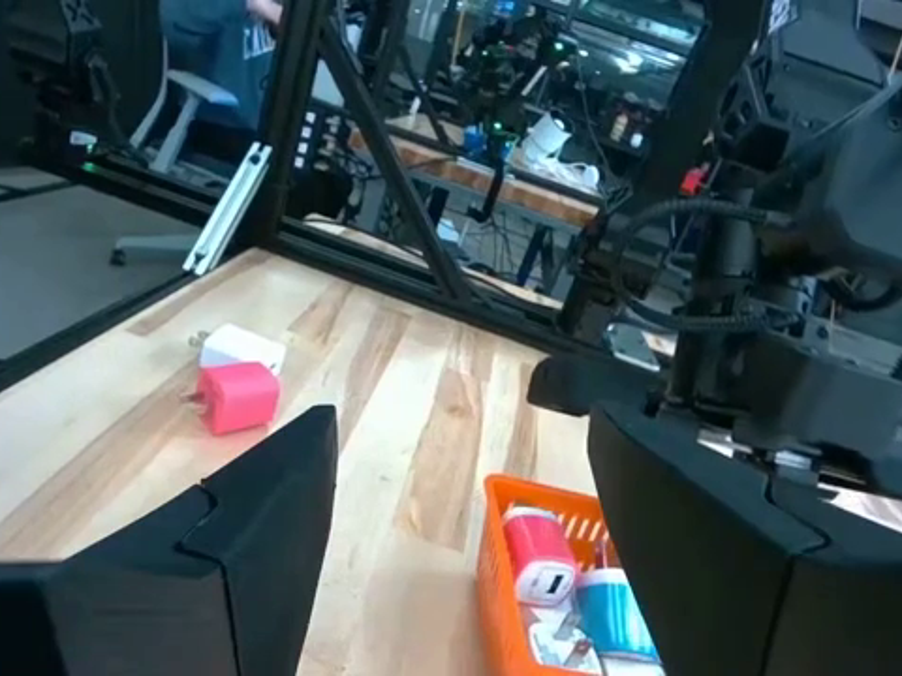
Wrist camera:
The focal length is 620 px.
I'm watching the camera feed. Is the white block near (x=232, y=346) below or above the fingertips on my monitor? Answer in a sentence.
The white block near (x=232, y=346) appears above the fingertips in the image.
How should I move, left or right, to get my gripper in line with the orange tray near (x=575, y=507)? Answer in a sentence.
With the gripper as reference, the orange tray near (x=575, y=507) sits to the right.
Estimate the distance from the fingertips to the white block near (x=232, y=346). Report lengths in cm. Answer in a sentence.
The Euclidean distance from the gripper fingertips to the white block near (x=232, y=346) is 34.0 cm.
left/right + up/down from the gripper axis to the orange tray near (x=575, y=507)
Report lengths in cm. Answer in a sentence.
In the tool frame, pointing the fingers straight at the orange tray near (x=575, y=507) calls for a shift of 7.2 cm right and 14.5 cm down.
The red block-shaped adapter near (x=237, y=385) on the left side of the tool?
Yes.
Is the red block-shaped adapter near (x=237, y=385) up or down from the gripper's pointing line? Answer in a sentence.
In the tool frame, the vertical direction toward the red block-shaped adapter near (x=237, y=385) is down.
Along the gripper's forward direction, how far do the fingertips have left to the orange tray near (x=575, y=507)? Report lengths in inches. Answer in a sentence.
Depth-wise, along the approach, the orange tray near (x=575, y=507) lies in front of the fingers by 6.9 in.
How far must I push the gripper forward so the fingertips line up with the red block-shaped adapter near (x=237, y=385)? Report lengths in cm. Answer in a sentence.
The along-axis distance from the fingertips to the red block-shaped adapter near (x=237, y=385) works out to 23.4 cm.
